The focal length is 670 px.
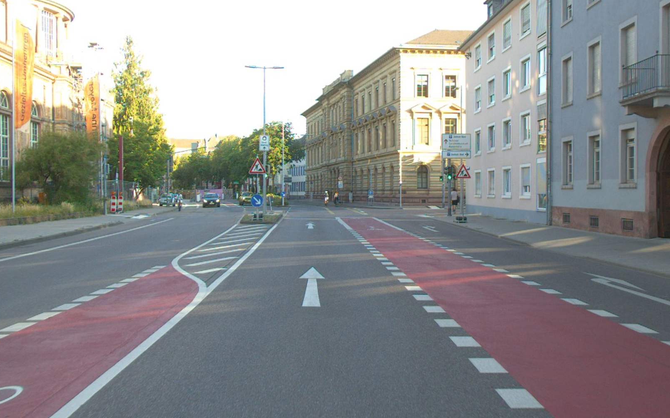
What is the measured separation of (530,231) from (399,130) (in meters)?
47.7

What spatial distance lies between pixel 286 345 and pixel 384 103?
7335 cm

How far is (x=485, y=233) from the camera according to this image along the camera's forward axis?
2639cm

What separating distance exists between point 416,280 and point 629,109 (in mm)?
13050

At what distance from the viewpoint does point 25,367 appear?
5.81 m

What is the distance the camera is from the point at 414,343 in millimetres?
6819

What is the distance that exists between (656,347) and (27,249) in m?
17.5

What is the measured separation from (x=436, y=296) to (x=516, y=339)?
2.94 meters

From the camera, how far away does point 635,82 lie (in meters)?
20.5

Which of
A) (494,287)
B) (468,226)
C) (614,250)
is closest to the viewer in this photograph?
(494,287)

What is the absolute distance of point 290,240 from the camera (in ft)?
66.5

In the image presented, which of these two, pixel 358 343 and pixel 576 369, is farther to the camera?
pixel 358 343

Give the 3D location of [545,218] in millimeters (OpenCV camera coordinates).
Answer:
(9993, 447, 31616)

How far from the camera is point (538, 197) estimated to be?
32.9 meters

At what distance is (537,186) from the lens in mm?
32975

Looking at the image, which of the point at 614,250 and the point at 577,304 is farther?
the point at 614,250

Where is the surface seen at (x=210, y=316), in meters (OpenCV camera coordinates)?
(-1.47, 1.22, 8.02)

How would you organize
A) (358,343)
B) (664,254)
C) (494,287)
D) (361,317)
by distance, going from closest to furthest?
(358,343) → (361,317) → (494,287) → (664,254)

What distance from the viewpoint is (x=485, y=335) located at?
23.6 ft

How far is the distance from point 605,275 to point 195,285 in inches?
290

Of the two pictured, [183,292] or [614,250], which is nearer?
[183,292]

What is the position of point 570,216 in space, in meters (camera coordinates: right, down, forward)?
(10.15, 0.28, 28.81)

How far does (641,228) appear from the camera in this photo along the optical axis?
2219 centimetres
